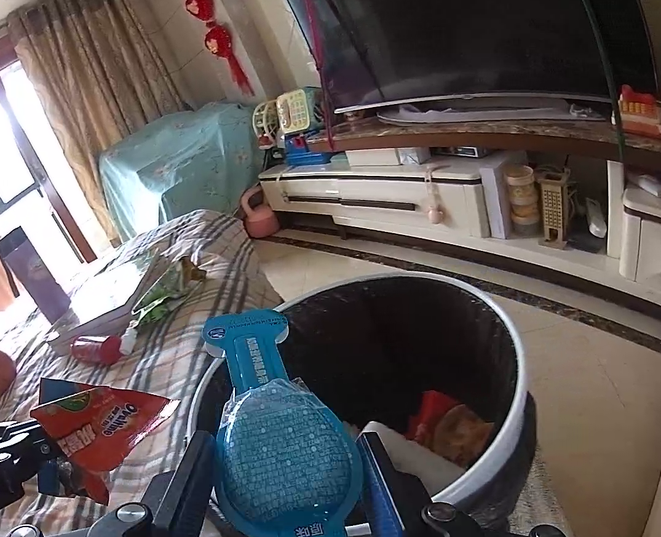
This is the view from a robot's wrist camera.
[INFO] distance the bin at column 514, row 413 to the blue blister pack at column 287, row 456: 0.108 m.
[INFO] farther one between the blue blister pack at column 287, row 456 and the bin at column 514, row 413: The bin.
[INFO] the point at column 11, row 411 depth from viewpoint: 0.339 m.
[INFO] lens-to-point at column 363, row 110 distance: 1.486 m.
